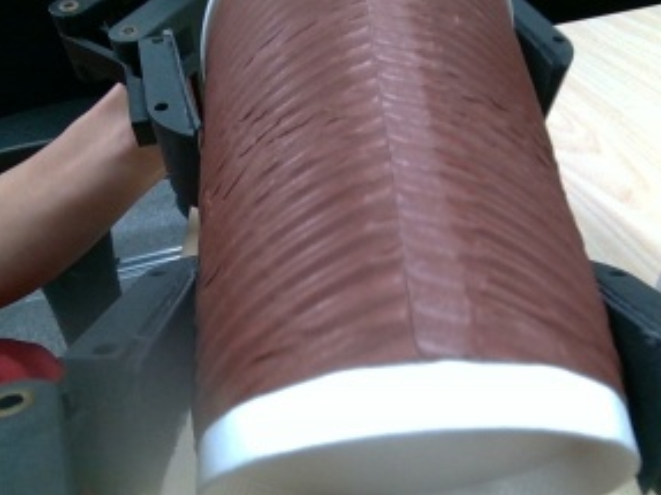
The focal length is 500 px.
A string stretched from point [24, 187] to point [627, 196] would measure 327 millimeters.
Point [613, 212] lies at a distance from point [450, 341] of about 244 millimeters.
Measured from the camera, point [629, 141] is 303 millimeters away.
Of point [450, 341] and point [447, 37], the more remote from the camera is point [447, 37].
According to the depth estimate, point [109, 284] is 439 millimeters from the camera.
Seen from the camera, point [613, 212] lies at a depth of 253 millimeters.
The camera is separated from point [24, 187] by 278 millimeters.
